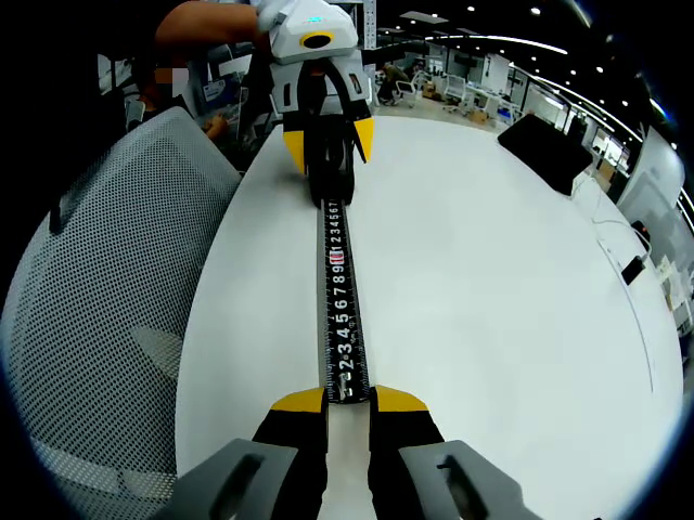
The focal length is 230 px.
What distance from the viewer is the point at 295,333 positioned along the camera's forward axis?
150 millimetres

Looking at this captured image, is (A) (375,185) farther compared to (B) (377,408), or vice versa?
(A) (375,185)

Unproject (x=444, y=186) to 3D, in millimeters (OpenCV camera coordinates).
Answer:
(116, -106, 250)

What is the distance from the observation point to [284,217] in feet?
0.731

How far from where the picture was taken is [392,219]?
0.216 metres

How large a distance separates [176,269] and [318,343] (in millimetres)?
170

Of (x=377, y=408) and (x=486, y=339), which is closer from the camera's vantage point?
(x=377, y=408)

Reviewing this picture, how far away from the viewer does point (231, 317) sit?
156 mm

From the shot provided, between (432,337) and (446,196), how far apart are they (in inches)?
6.70

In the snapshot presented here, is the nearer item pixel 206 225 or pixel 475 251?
pixel 475 251

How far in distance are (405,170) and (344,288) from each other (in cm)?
19.9

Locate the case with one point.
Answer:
[328,163]

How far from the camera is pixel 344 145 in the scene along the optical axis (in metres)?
0.202

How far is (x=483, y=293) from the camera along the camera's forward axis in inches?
6.42

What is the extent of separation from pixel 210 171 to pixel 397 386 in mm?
331

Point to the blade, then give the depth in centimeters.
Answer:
(338, 304), 15.1 centimeters

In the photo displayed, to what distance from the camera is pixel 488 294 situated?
16.2 cm

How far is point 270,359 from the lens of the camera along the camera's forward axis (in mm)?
138

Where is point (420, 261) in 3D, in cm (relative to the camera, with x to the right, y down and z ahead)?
(5.9, -1.0, 18.3)
